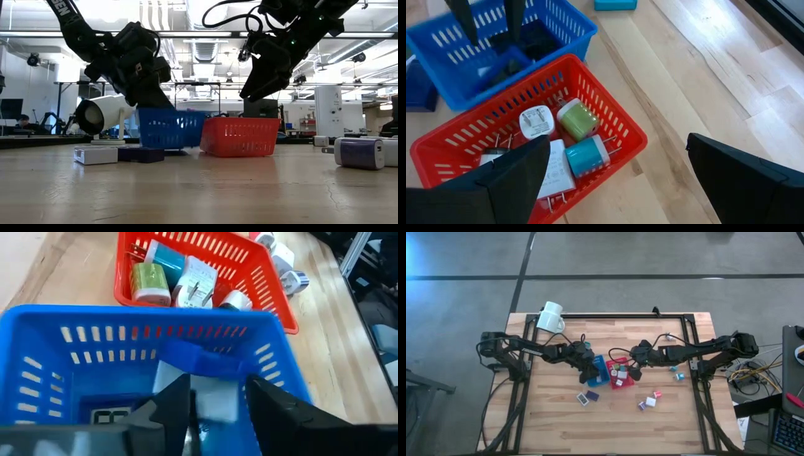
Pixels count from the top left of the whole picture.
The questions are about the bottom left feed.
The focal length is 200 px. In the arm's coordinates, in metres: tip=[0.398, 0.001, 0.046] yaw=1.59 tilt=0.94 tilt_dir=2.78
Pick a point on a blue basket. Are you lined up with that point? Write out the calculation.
Blue basket: pixel (37, 331)
Going straight down, the gripper lands at: (193, 396)
Error right in the picture ≈ -0.091 m
Error up in the picture ≈ 0.017 m
Picture right, in the arm's axes = (cos(yaw), sin(yaw)) = (cos(1.59), sin(1.59)) = (-0.019, 1.000)
Picture up, in the arm's axes = (-sin(yaw), cos(yaw)) = (-1.000, -0.019)
Move = error right × picture right + error up × picture up = -0.091 × (-0.019, 1.000) + 0.017 × (-1.000, -0.019) = (-0.015, -0.091) m
Goal = tip + move = (0.398, 0.001) + (-0.015, -0.091) = (0.383, -0.090) m
Length of the move = √((-0.015)² + (-0.091)²) = 0.092 m
Lined up (within 0.02 m)? 0.092 ≥ 0.02, so no
